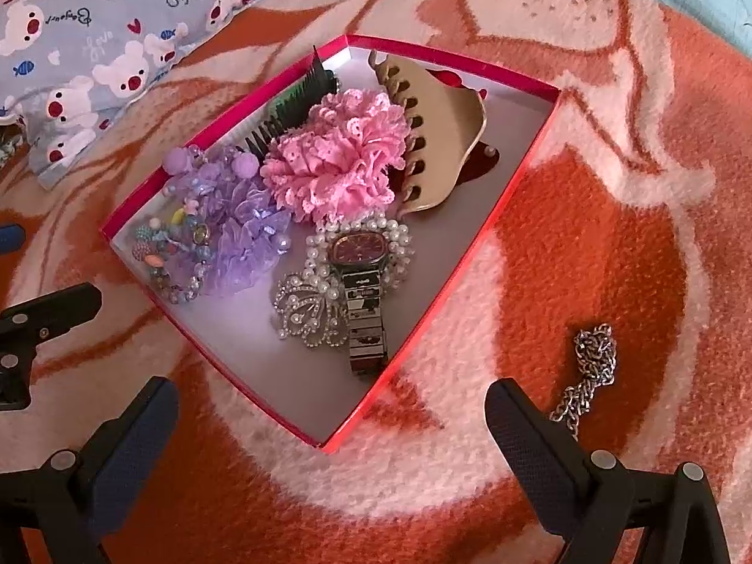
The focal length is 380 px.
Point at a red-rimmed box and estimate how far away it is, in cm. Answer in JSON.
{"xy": [436, 260], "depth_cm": 19.2}
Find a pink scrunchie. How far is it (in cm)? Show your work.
Location: (339, 157)
Endpoints: (291, 212), (403, 109)
Apparent span = sqrt((403 - 291)**2 + (212 - 109)**2) = 152 px
Actual span ~ 8.3 cm
Distance = focal length * actual span / apparent span = 380 * 8.3 / 152 = 20.8 cm
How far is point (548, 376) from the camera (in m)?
0.16
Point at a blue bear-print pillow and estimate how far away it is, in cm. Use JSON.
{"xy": [119, 23], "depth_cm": 31.6}
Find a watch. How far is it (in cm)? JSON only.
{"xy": [360, 280], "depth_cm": 17.8}
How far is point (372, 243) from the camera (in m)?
0.19
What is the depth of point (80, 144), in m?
0.36
